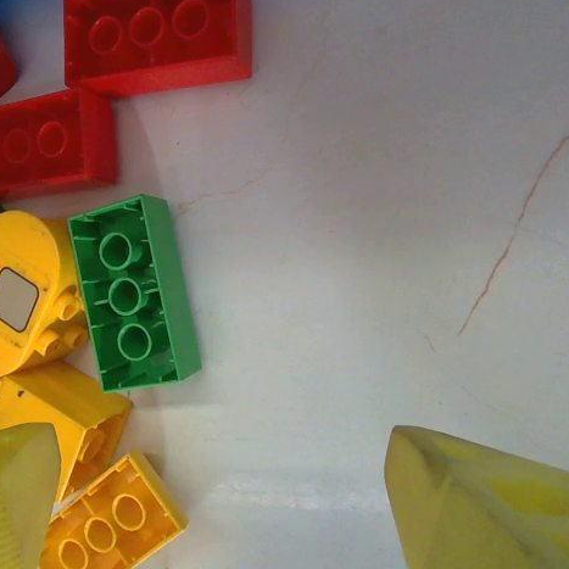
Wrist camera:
Prompt: Let's figure out how wide the green lego at <144, 340> is. (Unit: millimeters)
Response: ~36 millimetres

Prompt: Say how far the red lego at <137, 38> is from the green lego at <144, 340>. (Unit: millimeters)
Response: ~103 millimetres

Prompt: From this vantage point, how far off is the red lego at <137, 38>, in millimeters?
Response: ~160 millimetres

Prompt: how long is the green lego at <144, 340> actually, not in the image
(Unit: millimeters)
Response: ~63 millimetres

